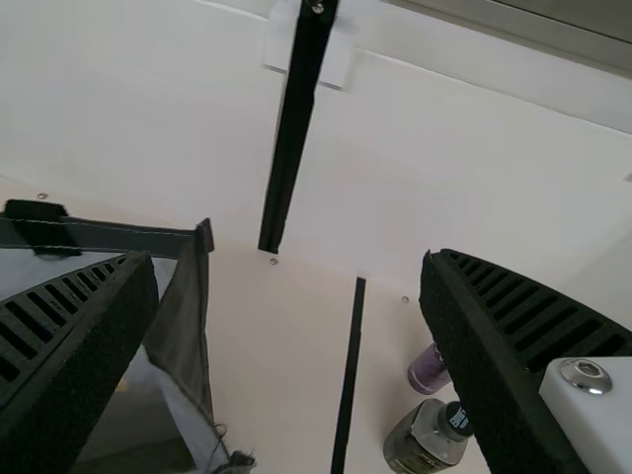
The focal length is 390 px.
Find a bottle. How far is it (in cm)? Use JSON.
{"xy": [426, 442], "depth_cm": 44.7}
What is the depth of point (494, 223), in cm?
58.8
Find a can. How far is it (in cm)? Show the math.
Position in the image: (430, 369)
Opposite edges: (418, 355), (436, 391)
Apparent size = √((436 − 418)² + (391 − 355)²) = 40 px
Real size ≈ 6.3 cm
Distance from the camera = focal length × real size ÷ apparent size = 390 × 6.3 ÷ 40 = 61.4 cm
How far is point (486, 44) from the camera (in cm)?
56.3
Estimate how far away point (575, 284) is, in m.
0.626
